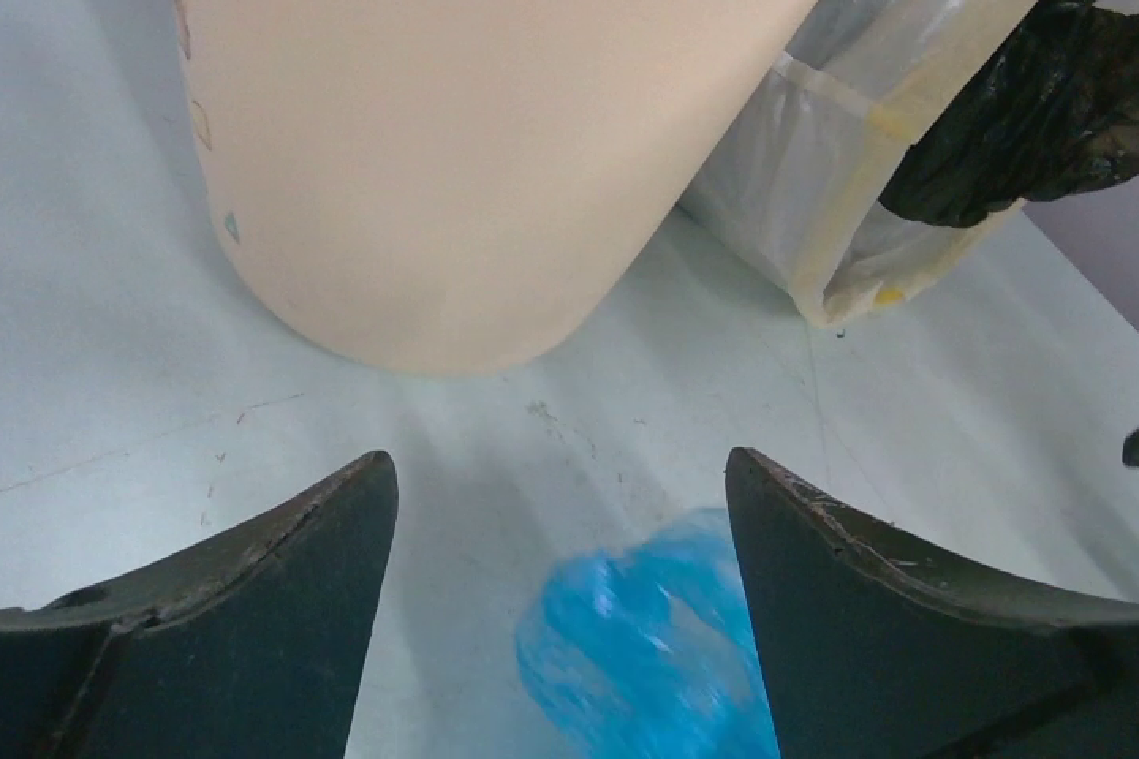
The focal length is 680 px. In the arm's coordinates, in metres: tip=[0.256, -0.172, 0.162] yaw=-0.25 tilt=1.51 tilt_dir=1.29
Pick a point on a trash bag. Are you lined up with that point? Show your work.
Trash bag: at (1093, 94)
Where the gripper would land, going straight down: (429, 640)
Error right in the image ≈ 0.329 m
Error up in the image ≈ 0.292 m
Image right, in the arm's axes = (cos(yaw), sin(yaw)) = (cos(-0.25), sin(-0.25)) = (0.969, -0.247)
Image up, in the arm's axes = (-sin(yaw), cos(yaw)) = (0.247, 0.969)
Move = error right × image right + error up × image up = 0.329 × (0.969, -0.247) + 0.292 × (0.247, 0.969) = (0.391, 0.202) m
Goal = tip + move = (0.256, -0.172) + (0.391, 0.202) = (0.647, 0.030) m
Length of the move = √(0.391² + 0.202²) = 0.440 m
Lined up (within 0.02 m)? 0.440 ≥ 0.02, so no
